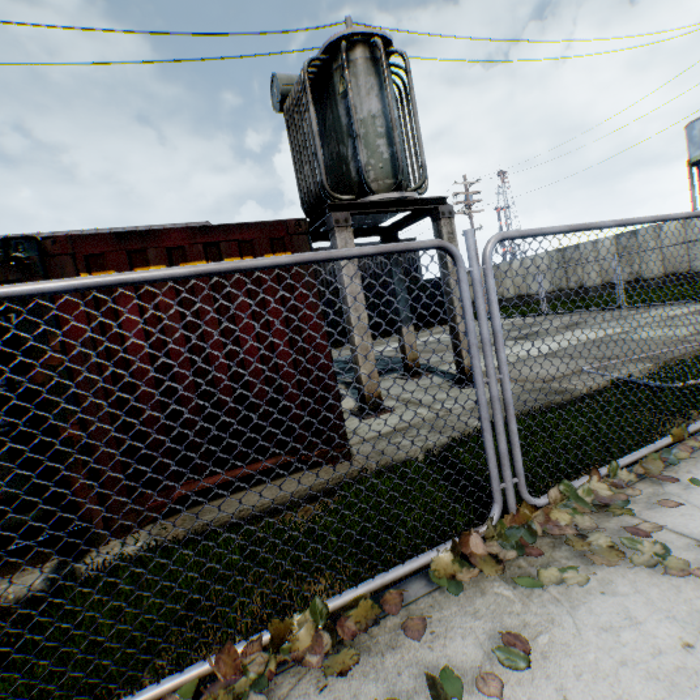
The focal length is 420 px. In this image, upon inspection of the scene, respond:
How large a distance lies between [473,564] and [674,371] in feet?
19.7

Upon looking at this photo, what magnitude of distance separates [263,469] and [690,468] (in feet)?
13.6

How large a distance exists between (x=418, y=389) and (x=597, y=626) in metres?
6.49

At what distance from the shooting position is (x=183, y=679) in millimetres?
2148

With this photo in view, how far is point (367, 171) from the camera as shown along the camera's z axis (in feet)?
24.2

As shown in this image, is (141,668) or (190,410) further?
(190,410)

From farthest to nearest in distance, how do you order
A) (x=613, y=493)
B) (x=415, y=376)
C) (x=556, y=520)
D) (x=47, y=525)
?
1. (x=415, y=376)
2. (x=613, y=493)
3. (x=556, y=520)
4. (x=47, y=525)

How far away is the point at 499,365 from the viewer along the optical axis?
2910 mm

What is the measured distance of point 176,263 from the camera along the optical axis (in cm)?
451

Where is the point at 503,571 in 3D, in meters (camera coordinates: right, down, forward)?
(0.95, 1.36, 2.56)

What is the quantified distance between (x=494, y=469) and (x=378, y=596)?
1.12 m

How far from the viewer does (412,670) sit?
210 centimetres

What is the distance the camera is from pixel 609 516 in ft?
9.84

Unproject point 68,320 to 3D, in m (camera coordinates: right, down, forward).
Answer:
(-2.67, -0.29, 4.14)

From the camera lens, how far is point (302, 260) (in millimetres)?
2338

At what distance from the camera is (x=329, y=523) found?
12.6 feet

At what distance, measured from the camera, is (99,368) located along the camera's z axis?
4.24 meters

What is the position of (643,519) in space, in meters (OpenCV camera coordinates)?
(2.09, 1.20, 2.89)

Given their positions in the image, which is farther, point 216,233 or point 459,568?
point 216,233

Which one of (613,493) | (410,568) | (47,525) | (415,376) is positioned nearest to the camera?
(47,525)

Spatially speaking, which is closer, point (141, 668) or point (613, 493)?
point (141, 668)

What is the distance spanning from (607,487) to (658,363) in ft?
17.1

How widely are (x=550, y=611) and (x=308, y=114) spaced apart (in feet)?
26.0
